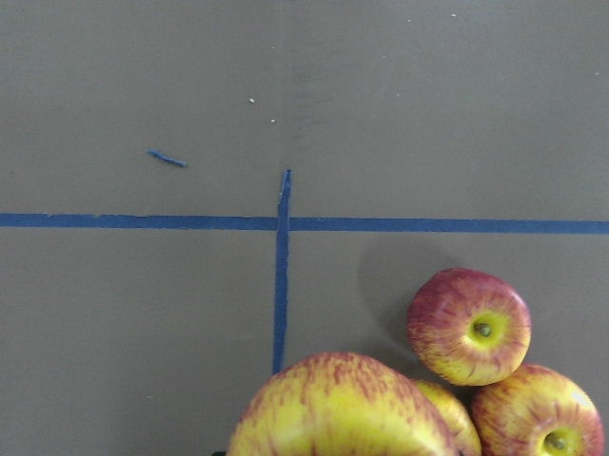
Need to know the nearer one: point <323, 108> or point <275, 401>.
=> point <275, 401>
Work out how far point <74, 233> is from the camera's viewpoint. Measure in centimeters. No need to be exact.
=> 32
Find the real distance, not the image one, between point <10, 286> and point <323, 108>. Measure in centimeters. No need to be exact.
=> 26
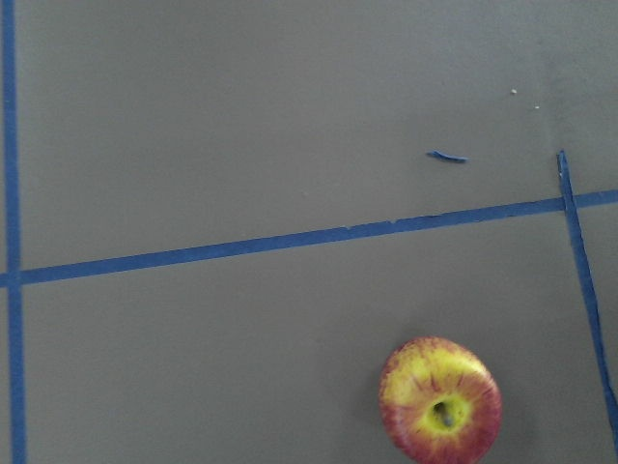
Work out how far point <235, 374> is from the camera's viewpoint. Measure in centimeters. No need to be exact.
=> 31
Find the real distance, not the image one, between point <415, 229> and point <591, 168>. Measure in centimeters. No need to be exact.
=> 14
